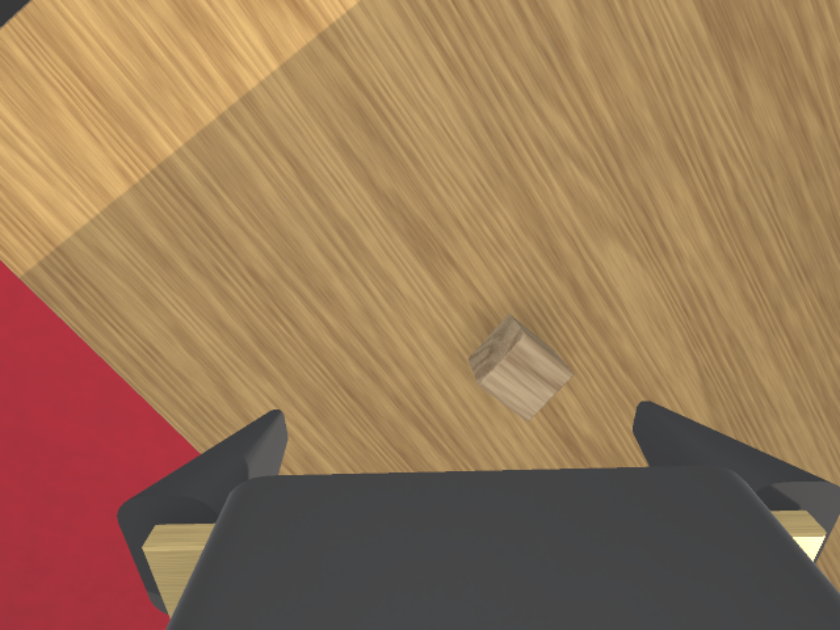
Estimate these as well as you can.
**Question:** Which way is the block at [519, 368] from the fingertips, left or right, and how far in centimetres? Answer in JSON. Count right as positive.
**Answer:** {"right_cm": 5.4}

**Question:** sideways move needed to align with the point at [500, 208] in centimetres? Answer in JSON. Positive means right.
**Answer:** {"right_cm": 4.5}

**Question:** Please estimate how far the block at [519, 368] lies ahead of the gripper tips along its pointing axis. Measure in centimetres. Answer in JSON.
**Answer:** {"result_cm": 15.3}

**Question:** camera view, up or down, to get the fingers pointed at the point at [500, 208]
Answer in JSON.
**Answer:** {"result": "up"}

**Question:** From the wrist camera view, how far is the point at [509, 197] from the fingertips in centimetres? Answer in JSON.
**Answer:** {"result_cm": 21.9}

**Question:** How far laterally do the gripper fingers have to travel to be aligned with the point at [330, 124] in centimetres? Answer in JSON. Count right as positive.
**Answer:** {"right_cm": -6.8}

**Question:** quick one: wrist camera frame, up or down for the fingers to point at the point at [330, 124]
Answer in JSON.
**Answer:** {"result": "up"}

**Question:** What's the forward offset of the point at [330, 124] from the fingertips along the tool axis in centimetres? Answer in JSON.
**Answer:** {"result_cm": 21.1}

